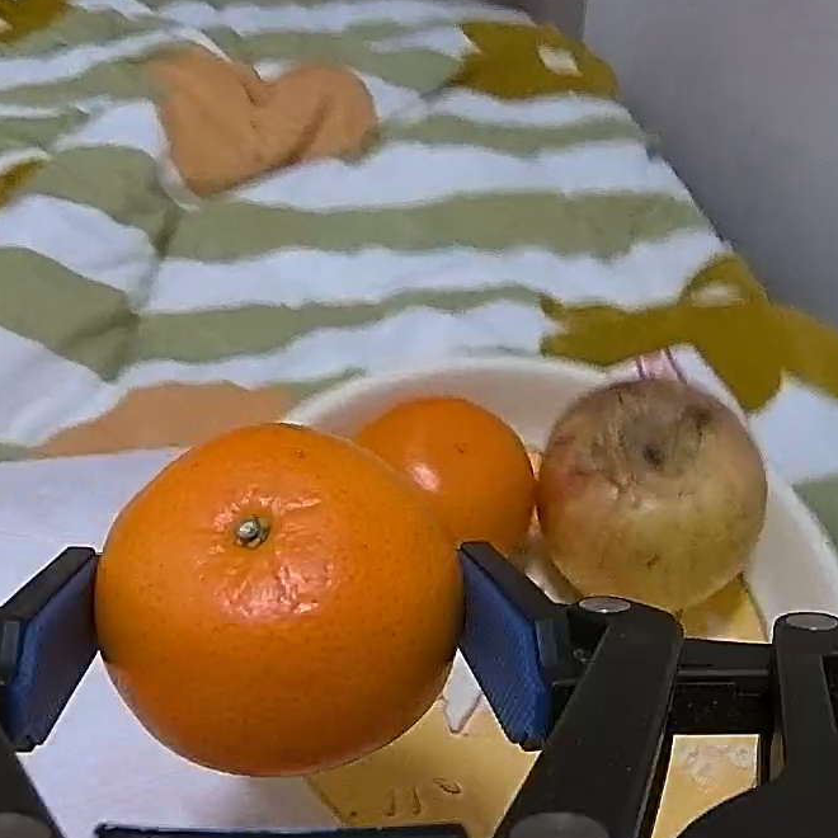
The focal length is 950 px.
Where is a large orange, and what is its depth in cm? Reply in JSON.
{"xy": [277, 585], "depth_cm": 12.3}
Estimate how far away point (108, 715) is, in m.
0.25
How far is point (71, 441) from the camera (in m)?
0.56
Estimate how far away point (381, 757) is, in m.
0.24
